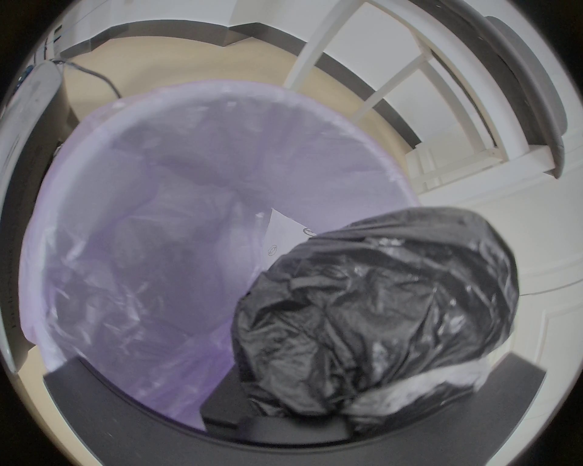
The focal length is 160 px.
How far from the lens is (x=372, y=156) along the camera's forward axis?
0.302 ft

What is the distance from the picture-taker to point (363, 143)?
87 millimetres

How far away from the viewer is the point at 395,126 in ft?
2.519

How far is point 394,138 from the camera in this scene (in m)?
0.773

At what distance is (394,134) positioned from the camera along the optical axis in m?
0.791

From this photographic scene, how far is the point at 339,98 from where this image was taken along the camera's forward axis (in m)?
0.583

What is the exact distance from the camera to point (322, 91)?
530 mm
